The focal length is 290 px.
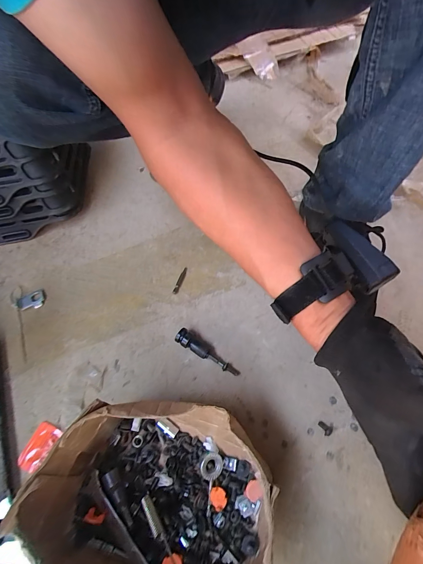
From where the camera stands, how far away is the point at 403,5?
20.1cm

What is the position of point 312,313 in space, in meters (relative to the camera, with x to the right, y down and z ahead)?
(0.078, 0.024, 0.226)

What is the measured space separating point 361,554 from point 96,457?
289 mm

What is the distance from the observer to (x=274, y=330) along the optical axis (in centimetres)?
40.8

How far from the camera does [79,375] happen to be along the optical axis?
386mm

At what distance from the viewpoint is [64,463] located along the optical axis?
11.07 inches

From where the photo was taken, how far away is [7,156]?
427mm

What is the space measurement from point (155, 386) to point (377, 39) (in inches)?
16.25

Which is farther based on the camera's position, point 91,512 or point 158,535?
point 91,512

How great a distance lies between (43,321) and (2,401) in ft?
0.385

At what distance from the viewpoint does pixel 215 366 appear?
1.261 ft

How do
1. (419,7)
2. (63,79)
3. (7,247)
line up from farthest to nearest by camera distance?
(7,247), (63,79), (419,7)

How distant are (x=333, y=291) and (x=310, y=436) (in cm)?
20.8

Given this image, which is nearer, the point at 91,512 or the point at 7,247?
the point at 91,512

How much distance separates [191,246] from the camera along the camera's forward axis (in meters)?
0.494

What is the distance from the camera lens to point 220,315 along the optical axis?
1.393 feet

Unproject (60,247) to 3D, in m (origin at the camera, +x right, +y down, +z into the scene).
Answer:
(-0.265, -0.061, 0.509)

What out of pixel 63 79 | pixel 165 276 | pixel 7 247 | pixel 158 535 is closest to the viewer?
pixel 63 79

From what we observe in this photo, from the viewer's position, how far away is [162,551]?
0.282m

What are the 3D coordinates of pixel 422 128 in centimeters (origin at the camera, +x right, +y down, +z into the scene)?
(16.7, -12.1, 23.0)

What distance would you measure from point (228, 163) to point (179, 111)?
0.191ft

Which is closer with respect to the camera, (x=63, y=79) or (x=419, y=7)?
(x=419, y=7)

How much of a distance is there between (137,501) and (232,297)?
0.882ft
